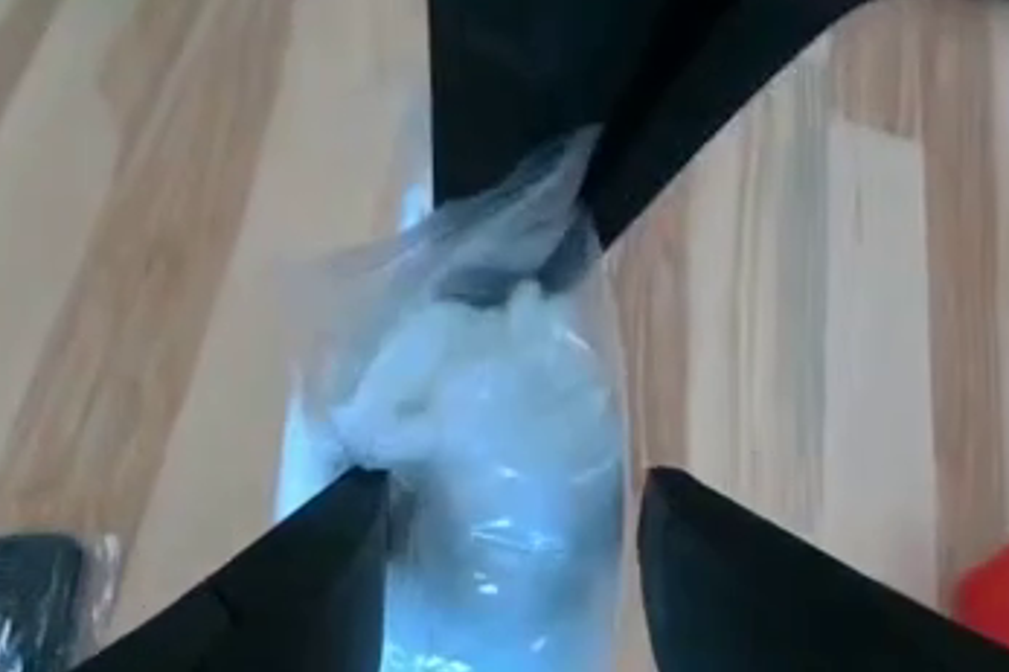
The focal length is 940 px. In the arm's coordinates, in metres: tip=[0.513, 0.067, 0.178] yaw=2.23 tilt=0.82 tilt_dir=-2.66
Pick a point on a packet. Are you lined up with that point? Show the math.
Packet: pixel (484, 440)
Going straight down, the gripper lands at: (505, 517)
Error right in the picture: about -0.004 m
Error up in the picture: about 0.008 m
Picture right, in the arm's axes = (cos(yaw), sin(yaw)) = (cos(2.23), sin(2.23)) = (-0.612, 0.790)
Picture up, in the arm's axes = (-sin(yaw), cos(yaw)) = (-0.790, -0.612)
Move = error right * picture right + error up * picture up = -0.004 * (-0.612, 0.790) + 0.008 * (-0.790, -0.612) = (-0.004, -0.008) m
New position = tip + move = (0.513, 0.067) + (-0.004, -0.008) = (0.509, 0.059) m
Distance to move = sqrt((-0.004)^2 + (-0.008)^2) = 0.009 m
Lined up (within 0.02 m)? 0.009 < 0.02, so yes
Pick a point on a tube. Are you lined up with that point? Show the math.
Tube: pixel (24, 594)
Going straight down, the gripper lands at: (505, 517)
Error right in the picture: about -0.092 m
Error up in the picture: about 0.020 m (as if seen from straight overhead; perspective puts the point's pixel below the landing spot)
Picture right, in the arm's axes = (cos(yaw), sin(yaw)) = (cos(2.23), sin(2.23)) = (-0.612, 0.790)
Picture up, in the arm's axes = (-sin(yaw), cos(yaw)) = (-0.790, -0.612)
Move = error right * picture right + error up * picture up = -0.092 * (-0.612, 0.790) + 0.020 * (-0.790, -0.612) = (0.041, -0.085) m
New position = tip + move = (0.513, 0.067) + (0.041, -0.085) = (0.554, -0.018) m
Distance to move = sqrt(0.041^2 + (-0.085)^2) = 0.094 m
Lined up (within 0.02 m)? 0.094 >= 0.02, so no
